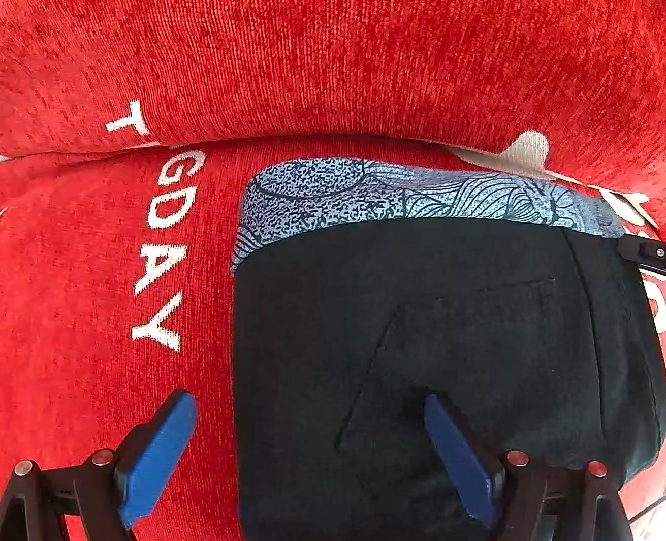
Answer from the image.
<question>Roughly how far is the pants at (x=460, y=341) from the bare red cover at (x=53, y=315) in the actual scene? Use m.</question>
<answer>0.257 metres</answer>
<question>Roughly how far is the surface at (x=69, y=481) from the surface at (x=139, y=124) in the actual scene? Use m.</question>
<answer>0.195 metres</answer>
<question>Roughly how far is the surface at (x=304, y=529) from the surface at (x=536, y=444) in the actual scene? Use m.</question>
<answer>0.102 metres</answer>
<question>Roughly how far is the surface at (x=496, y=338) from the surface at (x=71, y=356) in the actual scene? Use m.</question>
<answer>0.243 metres</answer>
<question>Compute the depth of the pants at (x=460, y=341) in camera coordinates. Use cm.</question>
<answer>10.8 centimetres</answer>
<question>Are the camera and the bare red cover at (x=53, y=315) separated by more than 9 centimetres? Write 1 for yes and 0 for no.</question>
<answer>1</answer>
